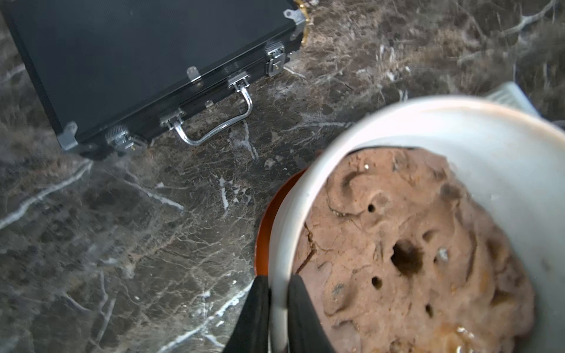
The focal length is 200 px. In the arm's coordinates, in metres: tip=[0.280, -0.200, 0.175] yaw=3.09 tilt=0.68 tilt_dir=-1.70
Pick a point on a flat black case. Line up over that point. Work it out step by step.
Flat black case: pixel (137, 61)
Going straight down, the gripper lands at: (277, 283)
Error right in the picture ~ -0.148 m
Error up in the picture ~ 0.186 m
Picture right, in the arm's axes = (cos(yaw), sin(yaw)) = (cos(3.09), sin(3.09)) = (-0.999, 0.052)
Picture up, in the arm's axes = (-sin(yaw), cos(yaw)) = (-0.052, -0.999)
Move = error right * picture right + error up * picture up = -0.148 * (-0.999, 0.052) + 0.186 * (-0.052, -0.999) = (0.138, -0.194) m
Target = tip + move = (0.280, -0.200) + (0.138, -0.194) = (0.418, -0.394) m
Distance to move = sqrt(0.138**2 + (-0.194)**2) = 0.238 m
Lined up to begin with (within 0.02 m)? 0.238 >= 0.02, so no
